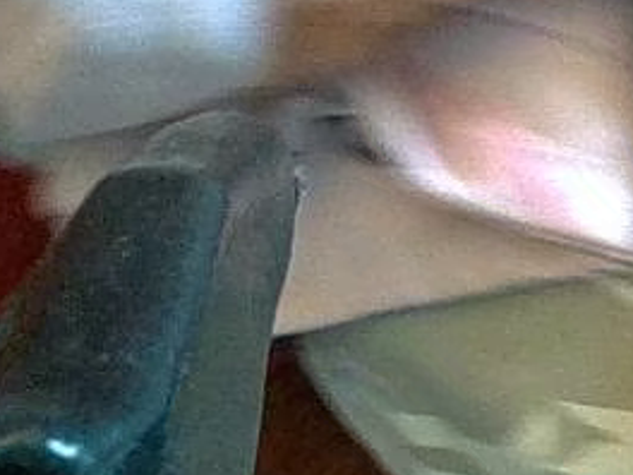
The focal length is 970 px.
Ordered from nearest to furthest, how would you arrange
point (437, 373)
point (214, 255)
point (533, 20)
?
point (214, 255) → point (533, 20) → point (437, 373)

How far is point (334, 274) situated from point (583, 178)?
7.2 cm

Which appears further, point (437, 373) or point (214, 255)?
point (437, 373)

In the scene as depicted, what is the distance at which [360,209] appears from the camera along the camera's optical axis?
0.247 metres

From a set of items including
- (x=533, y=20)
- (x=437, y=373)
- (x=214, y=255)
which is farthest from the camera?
(x=437, y=373)

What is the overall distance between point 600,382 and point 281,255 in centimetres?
16.8

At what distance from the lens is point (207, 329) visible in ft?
0.211

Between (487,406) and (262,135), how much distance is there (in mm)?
186

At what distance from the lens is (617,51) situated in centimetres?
22.2

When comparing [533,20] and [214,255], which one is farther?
[533,20]

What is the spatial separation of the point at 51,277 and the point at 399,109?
173 millimetres

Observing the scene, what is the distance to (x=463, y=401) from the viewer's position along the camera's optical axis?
0.264 m

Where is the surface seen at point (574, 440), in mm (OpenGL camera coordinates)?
(68, -54, -244)

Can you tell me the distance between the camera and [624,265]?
23.0 centimetres

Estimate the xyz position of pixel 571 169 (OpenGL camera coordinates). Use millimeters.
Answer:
(62, 17, -229)

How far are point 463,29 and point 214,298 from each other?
0.171 meters

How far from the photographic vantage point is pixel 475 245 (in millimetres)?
239

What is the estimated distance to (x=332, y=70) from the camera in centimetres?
21.8

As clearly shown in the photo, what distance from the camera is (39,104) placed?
21.3 centimetres

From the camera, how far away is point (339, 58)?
214mm

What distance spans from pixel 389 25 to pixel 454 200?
0.159ft

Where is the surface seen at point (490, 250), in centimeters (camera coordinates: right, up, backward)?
(4.3, -0.4, -23.8)
